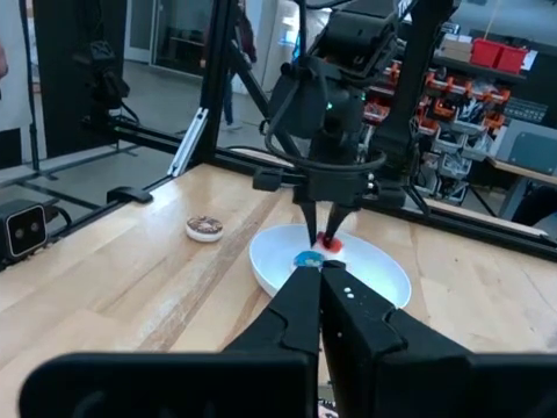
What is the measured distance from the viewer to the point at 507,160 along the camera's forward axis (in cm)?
206.5

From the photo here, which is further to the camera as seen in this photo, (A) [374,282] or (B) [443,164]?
(B) [443,164]

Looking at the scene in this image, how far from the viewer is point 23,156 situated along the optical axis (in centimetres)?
229.7

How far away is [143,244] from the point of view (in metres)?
0.447

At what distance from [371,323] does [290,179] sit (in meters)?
0.395

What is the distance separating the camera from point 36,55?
2176mm

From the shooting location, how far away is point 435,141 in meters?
2.078

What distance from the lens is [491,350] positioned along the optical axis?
0.397 m

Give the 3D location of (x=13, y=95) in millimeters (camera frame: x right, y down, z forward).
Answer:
(-1481, -632, 2104)

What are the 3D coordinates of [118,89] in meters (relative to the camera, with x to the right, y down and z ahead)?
(-0.334, -0.249, 0.790)

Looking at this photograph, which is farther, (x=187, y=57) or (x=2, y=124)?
(x=187, y=57)

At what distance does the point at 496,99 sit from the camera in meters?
1.970

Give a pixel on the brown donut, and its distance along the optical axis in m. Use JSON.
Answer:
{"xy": [203, 228], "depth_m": 0.487}

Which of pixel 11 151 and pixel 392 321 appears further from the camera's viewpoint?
pixel 11 151

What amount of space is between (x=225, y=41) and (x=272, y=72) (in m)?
4.189

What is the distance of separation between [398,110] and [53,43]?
7.874 ft

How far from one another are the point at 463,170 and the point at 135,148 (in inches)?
99.52

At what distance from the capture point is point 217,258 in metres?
0.452
